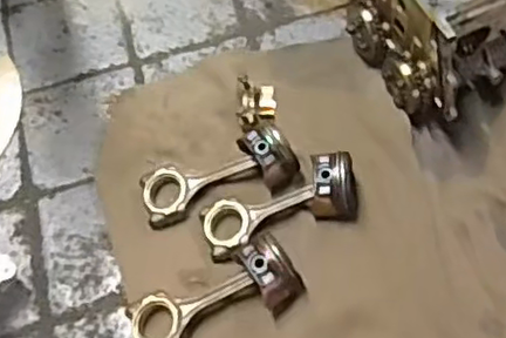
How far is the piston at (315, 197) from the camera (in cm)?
81.2
